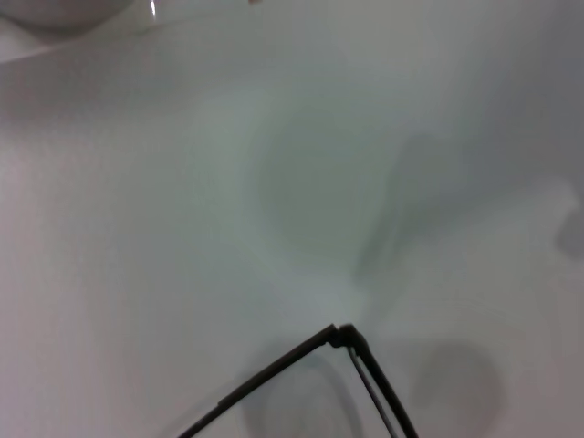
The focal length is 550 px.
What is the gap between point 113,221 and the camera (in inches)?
9.05

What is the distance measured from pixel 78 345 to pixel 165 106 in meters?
0.10

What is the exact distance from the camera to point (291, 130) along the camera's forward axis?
0.25 meters

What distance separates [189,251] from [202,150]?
0.04 meters

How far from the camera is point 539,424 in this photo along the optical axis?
284mm

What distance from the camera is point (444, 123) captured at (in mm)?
269

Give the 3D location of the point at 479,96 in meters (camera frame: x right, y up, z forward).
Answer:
(0.089, 0.061, 0.274)

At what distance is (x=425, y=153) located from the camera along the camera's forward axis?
26.7 centimetres

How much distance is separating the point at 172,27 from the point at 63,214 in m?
0.09

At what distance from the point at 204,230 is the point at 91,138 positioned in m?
0.06

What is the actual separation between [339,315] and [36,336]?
12.8 cm

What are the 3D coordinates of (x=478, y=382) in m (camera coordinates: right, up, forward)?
(0.089, -0.080, 0.276)

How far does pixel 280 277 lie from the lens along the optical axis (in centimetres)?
24.7

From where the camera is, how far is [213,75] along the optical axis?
240mm

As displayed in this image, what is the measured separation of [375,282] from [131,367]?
0.11m

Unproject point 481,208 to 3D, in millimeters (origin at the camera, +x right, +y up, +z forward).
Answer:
(91, 6, 275)

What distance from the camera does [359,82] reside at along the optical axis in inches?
10.13

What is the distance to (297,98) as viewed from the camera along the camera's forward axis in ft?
0.82
